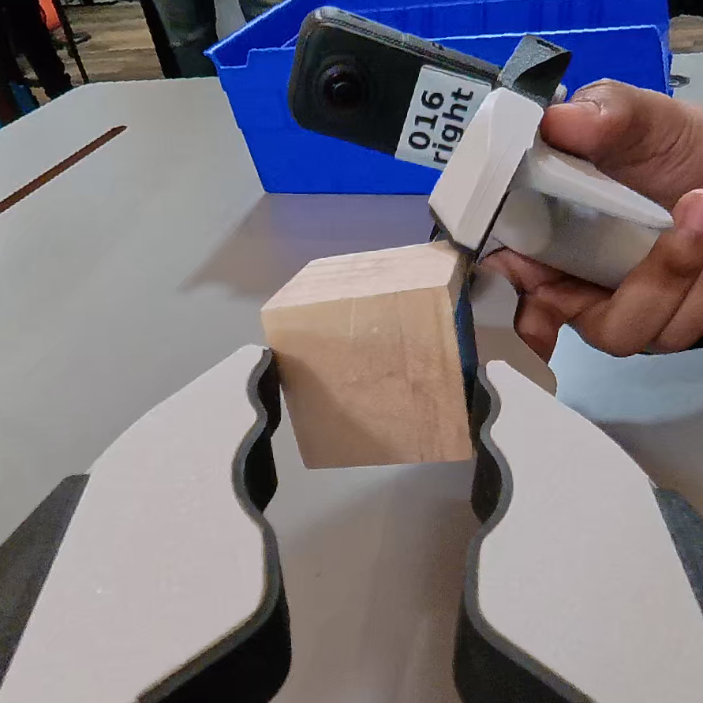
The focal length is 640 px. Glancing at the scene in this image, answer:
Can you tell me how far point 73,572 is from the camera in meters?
0.078

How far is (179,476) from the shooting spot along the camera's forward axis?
94mm

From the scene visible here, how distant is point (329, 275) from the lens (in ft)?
0.466

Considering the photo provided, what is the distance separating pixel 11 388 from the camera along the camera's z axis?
1.176 feet

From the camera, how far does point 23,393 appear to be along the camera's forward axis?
13.88 inches

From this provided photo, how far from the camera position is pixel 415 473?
262 mm

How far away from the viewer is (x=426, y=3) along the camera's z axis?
22.56 inches
